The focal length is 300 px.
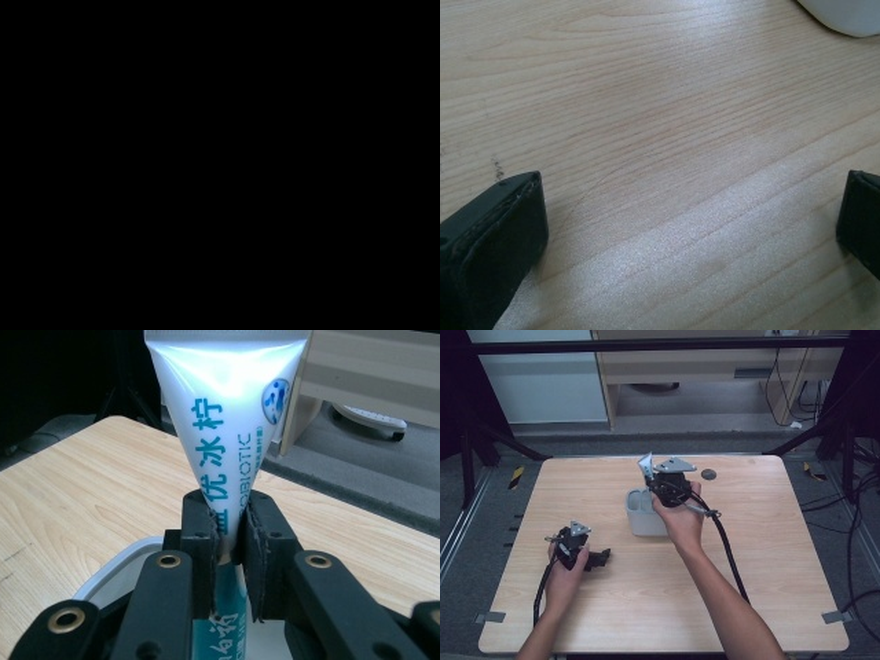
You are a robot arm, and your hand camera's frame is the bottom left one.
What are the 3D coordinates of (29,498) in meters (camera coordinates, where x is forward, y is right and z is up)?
(0.354, -0.237, -0.004)

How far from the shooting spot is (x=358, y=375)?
1.159 m

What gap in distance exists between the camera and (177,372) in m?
0.072

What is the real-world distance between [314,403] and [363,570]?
153.2 cm

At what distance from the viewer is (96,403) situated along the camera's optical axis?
1.609 metres

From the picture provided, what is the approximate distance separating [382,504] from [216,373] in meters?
1.401

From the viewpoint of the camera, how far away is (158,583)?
62mm

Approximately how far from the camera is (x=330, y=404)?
1.970 metres

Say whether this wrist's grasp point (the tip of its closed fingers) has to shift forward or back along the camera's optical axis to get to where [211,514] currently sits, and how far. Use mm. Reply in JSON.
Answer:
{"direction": "back", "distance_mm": 22}

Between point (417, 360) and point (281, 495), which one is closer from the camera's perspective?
point (281, 495)

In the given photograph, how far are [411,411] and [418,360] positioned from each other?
17.4 cm

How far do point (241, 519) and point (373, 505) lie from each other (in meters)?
1.345

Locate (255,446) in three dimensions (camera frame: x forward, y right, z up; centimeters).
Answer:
(8.1, 0.9, 1.3)

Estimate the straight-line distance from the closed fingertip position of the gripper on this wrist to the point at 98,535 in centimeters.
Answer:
24.7

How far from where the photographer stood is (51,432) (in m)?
1.509

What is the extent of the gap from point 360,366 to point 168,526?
3.653 feet

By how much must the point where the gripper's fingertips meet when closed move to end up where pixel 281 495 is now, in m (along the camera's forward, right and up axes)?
(0.273, 0.076, 0.006)

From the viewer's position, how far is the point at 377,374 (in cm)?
112.5

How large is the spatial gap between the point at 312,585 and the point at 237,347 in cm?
5.7

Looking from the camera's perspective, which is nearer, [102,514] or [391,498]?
[102,514]

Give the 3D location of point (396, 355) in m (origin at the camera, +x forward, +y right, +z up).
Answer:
(1.067, 0.606, 0.481)

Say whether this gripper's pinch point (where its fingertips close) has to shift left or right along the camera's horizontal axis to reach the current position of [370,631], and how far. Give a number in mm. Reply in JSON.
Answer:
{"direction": "right", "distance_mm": 24}

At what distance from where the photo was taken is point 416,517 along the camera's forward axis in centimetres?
124.2

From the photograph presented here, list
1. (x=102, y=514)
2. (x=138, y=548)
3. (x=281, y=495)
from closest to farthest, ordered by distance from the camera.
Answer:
(x=138, y=548) < (x=102, y=514) < (x=281, y=495)

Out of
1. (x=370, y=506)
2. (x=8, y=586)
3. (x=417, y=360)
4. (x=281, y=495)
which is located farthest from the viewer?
(x=370, y=506)

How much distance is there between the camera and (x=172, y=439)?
469mm

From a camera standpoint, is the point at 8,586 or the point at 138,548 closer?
the point at 138,548
